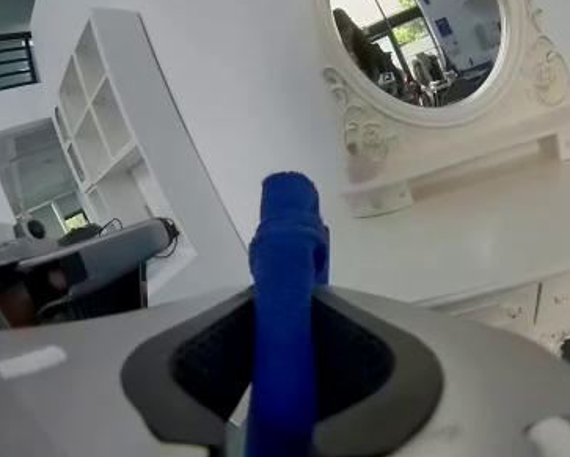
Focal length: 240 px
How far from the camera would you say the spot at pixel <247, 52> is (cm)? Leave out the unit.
65.0
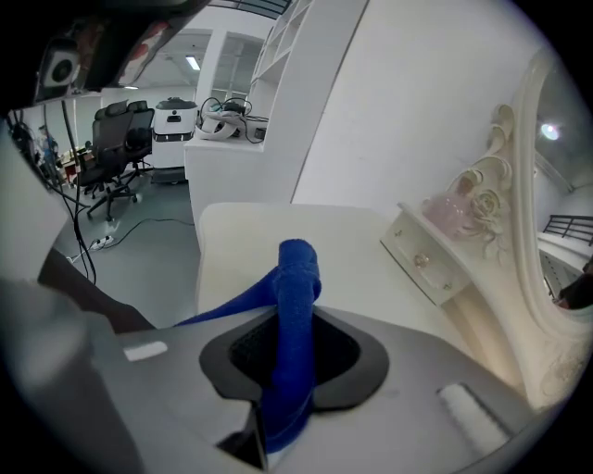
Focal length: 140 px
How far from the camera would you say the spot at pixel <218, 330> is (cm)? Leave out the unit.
6.0
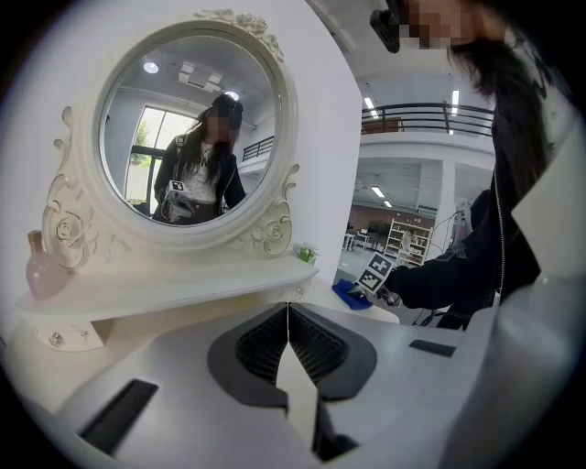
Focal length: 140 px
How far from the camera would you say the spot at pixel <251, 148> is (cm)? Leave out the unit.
35.7
